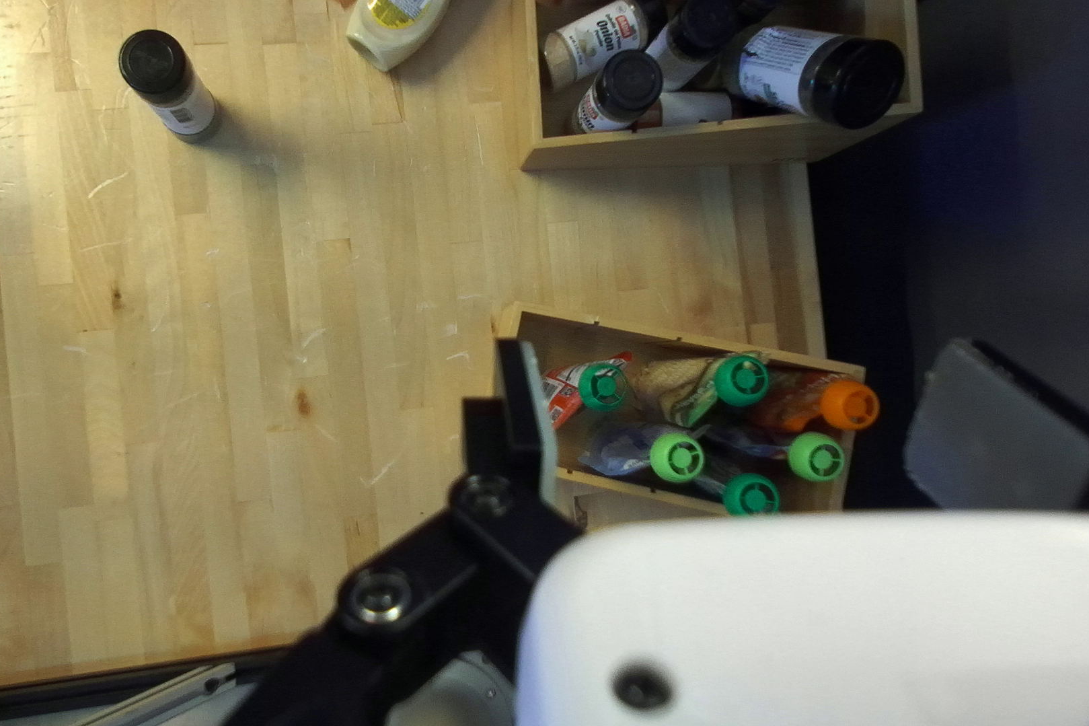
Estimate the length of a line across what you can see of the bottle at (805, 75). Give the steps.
Physical size ~ 13.0 cm
Opposite edges: (721, 64), (901, 89)
Size in the image = sqrt((901 - 721)**2 + (89 - 64)**2) = 182 px
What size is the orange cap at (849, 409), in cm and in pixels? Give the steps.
Physical size ~ 3.1 cm
Opposite edges: (849, 380), (849, 429)
Size in the image = 429 - 380 = 49 px
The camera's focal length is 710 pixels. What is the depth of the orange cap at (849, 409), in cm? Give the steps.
Distance = focal length * physical size / size in the image = 710 * 3.1 / 49 = 44.9 cm
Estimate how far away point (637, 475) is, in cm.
60.1
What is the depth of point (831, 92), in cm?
45.4
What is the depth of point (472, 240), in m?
0.605
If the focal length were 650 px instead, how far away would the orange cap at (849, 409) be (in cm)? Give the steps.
Distance = focal length * physical size / size in the image = 650 * 3.1 / 49 = 41.1 cm
